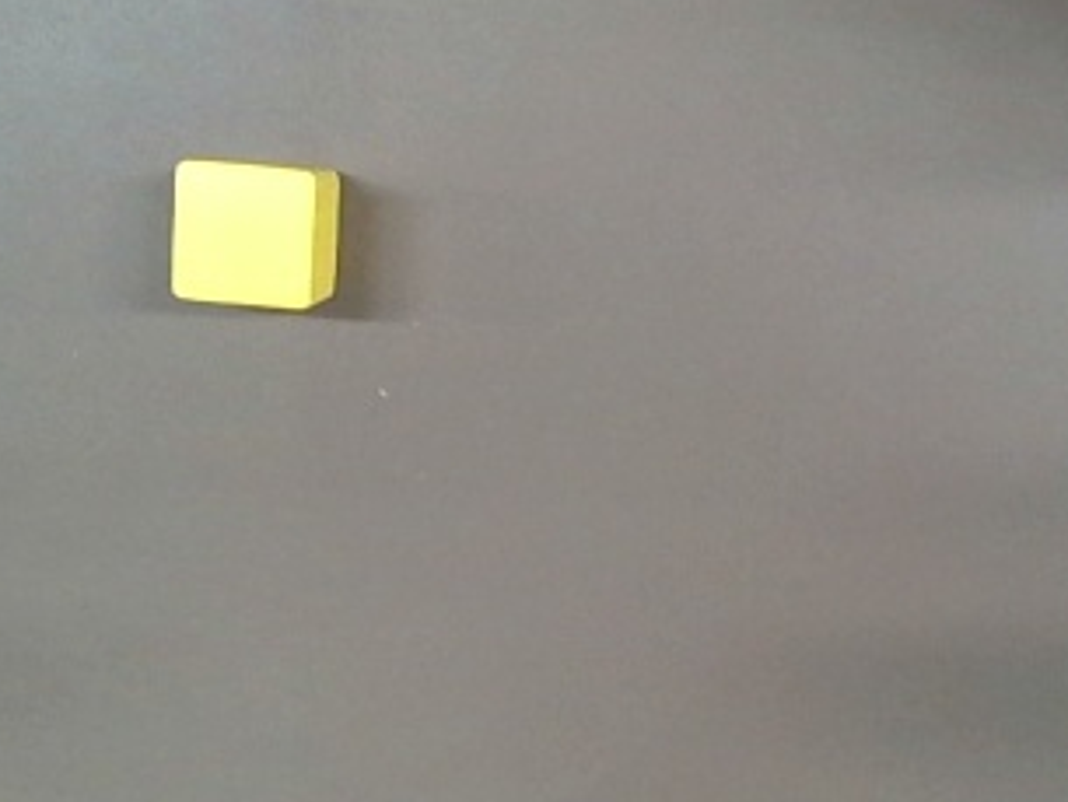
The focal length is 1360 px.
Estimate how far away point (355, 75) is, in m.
0.518
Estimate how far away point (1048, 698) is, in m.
0.569
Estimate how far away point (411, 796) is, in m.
0.571
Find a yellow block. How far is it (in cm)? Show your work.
Position in the image: (253, 222)
Edge pixels: (249, 306), (260, 167)
Span in pixels = sqrt((260 - 249)**2 + (306 - 167)**2) = 139 px
Actual span ~ 4.9 cm
Depth = focal length * actual span / span in pixels = 1360 * 4.9 / 139 = 47.9 cm
